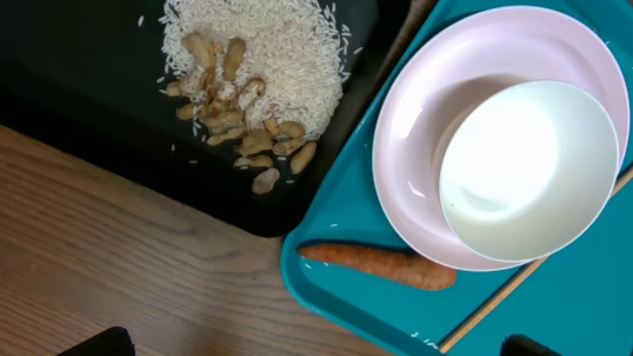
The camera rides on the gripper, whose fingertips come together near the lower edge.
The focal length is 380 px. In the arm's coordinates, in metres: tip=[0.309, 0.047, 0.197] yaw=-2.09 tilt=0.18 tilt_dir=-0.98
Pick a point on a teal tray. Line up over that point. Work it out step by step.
Teal tray: pixel (577, 307)
Where the gripper would land: (295, 180)
Gap right in the picture ≈ 0.252 m
Gap up in the picture ≈ -0.119 m
Picture right, in the arm's axes = (cos(yaw), sin(yaw)) = (cos(-2.09), sin(-2.09)) = (-0.496, -0.868)
Picture up, in the arm's axes = (-sin(yaw), cos(yaw)) = (0.868, -0.496)
Move = gap right × picture right + gap up × picture up = 0.252 × (-0.496, -0.868) + (-0.119) × (0.868, -0.496) = (-0.228, -0.160) m
New position = tip + move = (0.309, 0.047) + (-0.228, -0.160) = (0.081, -0.113) m
Distance to move = √((-0.228)² + (-0.160)²) = 0.279 m
Lined up before moving (within 0.02 m)? 0.279 ≥ 0.02, so no
